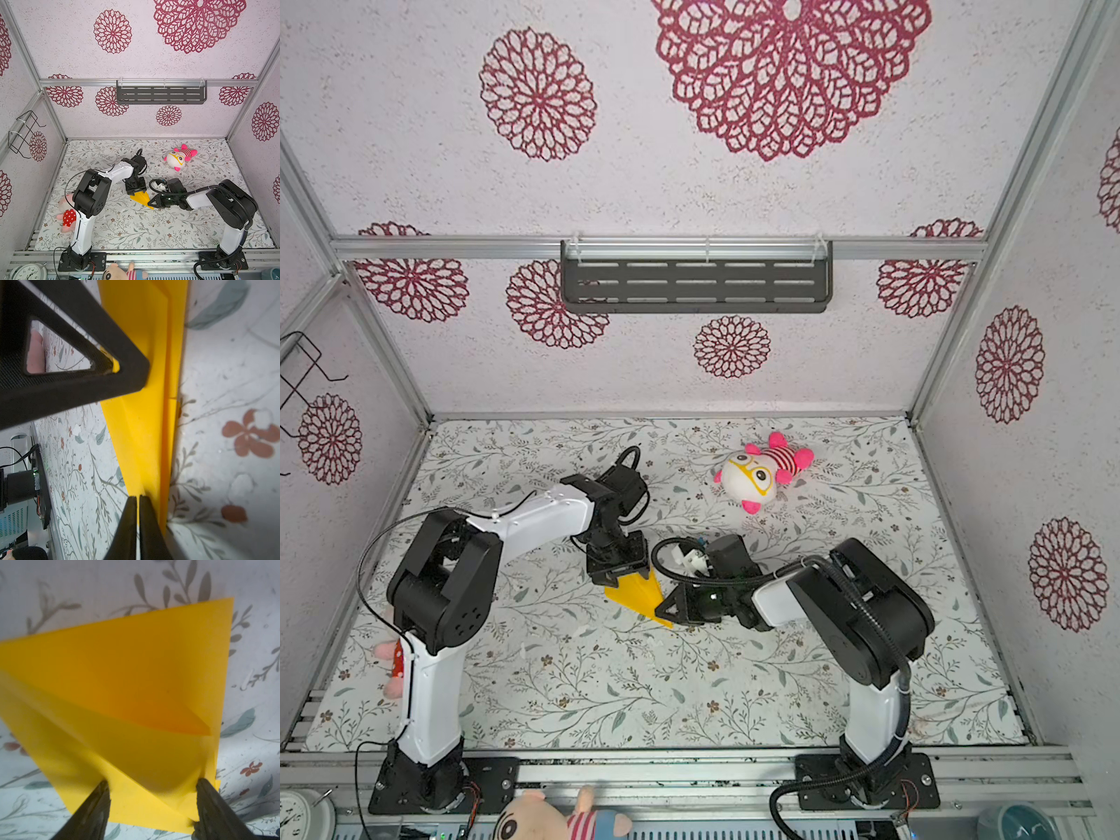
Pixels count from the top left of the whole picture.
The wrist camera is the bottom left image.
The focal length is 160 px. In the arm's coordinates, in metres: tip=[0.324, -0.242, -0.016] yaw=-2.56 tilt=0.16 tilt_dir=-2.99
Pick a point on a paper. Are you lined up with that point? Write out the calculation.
Paper: pixel (125, 681)
Going straight down, the gripper lands at: (152, 783)
Error right in the image ~ -0.010 m
Error up in the image ~ 0.064 m
Image right, in the arm's axes = (cos(yaw), sin(yaw)) = (cos(-2.56), sin(-2.56)) = (-0.836, -0.549)
Image up, in the arm's axes = (-sin(yaw), cos(yaw)) = (0.549, -0.836)
Move = error right * image right + error up * image up = -0.010 * (-0.836, -0.549) + 0.064 * (0.549, -0.836) = (0.043, -0.048) m
Target = tip + move = (0.324, -0.242) + (0.043, -0.048) = (0.367, -0.290) m
Distance to move = sqrt(0.043**2 + (-0.048)**2) = 0.064 m
Lined up (within 0.02 m)? 0.064 >= 0.02, so no
